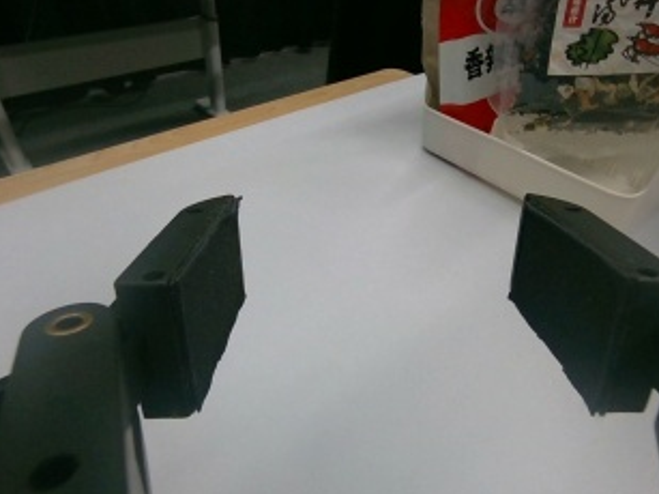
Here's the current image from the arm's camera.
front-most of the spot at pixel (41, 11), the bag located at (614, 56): the bag located at (614, 56)
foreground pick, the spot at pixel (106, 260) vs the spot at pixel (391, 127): the spot at pixel (106, 260)
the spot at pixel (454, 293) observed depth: 0.333 meters
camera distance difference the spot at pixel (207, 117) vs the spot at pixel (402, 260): 1.658 meters
